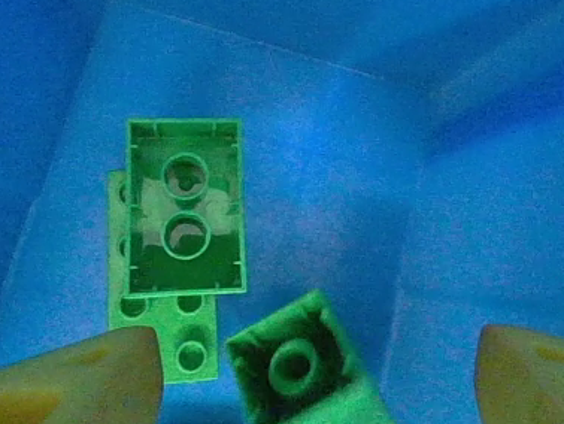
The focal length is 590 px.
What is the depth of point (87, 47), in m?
0.198
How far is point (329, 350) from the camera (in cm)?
16.3
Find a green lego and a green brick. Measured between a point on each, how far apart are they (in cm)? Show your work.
Green lego: at (312, 400), depth ≈ 15.3 cm
Green brick: at (182, 320), depth ≈ 16.3 cm
Offset in the image plane ≈ 4.0 cm
Depth offset = 16.3 - 15.3 = 1.0 cm
Distance = √(offset in the image plane² + depth offset²) = √(4.0² + 1.0²) = 4.1 cm
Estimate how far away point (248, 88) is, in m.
0.209
